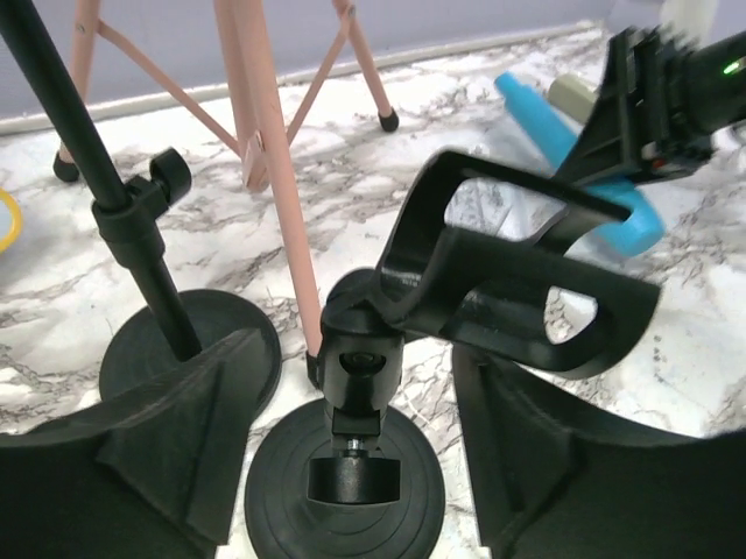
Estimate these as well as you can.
[request] What's the distance from the claw tips to the pink tripod leg at pixel column 86, row 43 (centimetres)? A rough figure will do. Number only.
[reply] 29
[request] How far should the end effector advance along its axis to be level with the stand at pixel column 169, row 332 (centimetres)? A rough figure will do. Number only.
[reply] 6
[request] Looking at the gripper, is the stand at pixel column 169, row 332 off to its left or its right?
[reply] left
